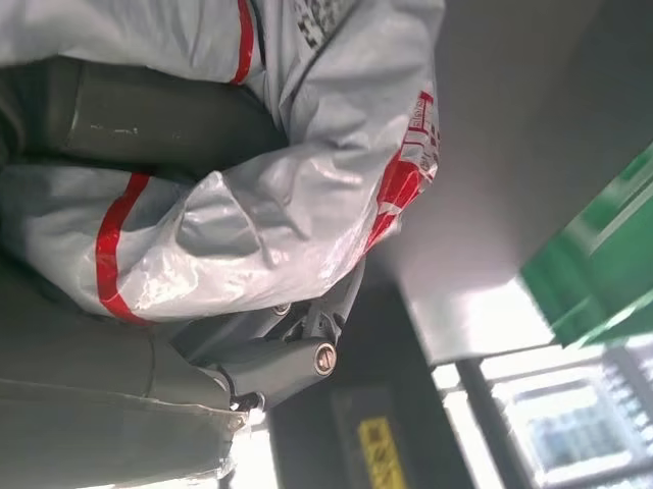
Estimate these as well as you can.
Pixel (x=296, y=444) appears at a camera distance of 12 inches.
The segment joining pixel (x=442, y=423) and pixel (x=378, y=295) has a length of 4 inches.
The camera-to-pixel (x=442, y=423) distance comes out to 13 inches.
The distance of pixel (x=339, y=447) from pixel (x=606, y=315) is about 10 inches.
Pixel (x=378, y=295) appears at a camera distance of 15 inches.
